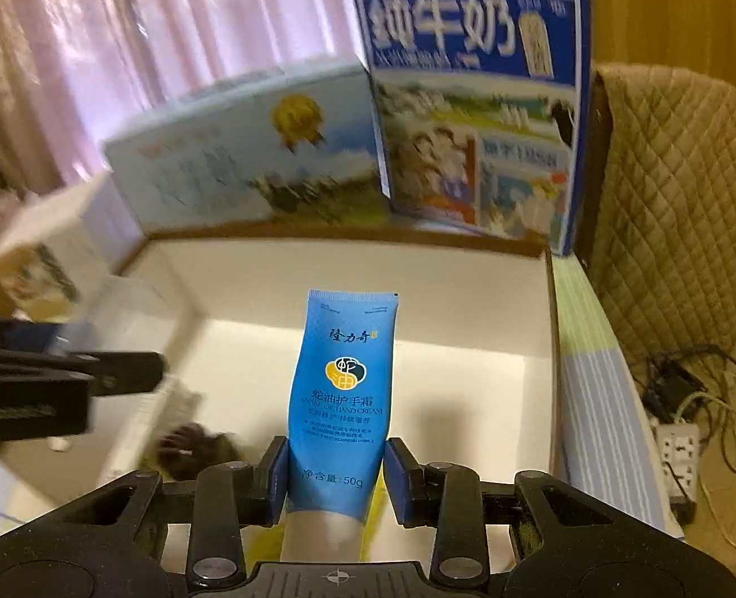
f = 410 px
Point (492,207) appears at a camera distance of 429 mm.
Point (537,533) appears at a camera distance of 63 mm.
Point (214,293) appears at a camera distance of 383 mm.
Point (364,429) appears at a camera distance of 136 mm.
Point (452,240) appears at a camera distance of 278 mm.
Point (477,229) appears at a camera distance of 457 mm.
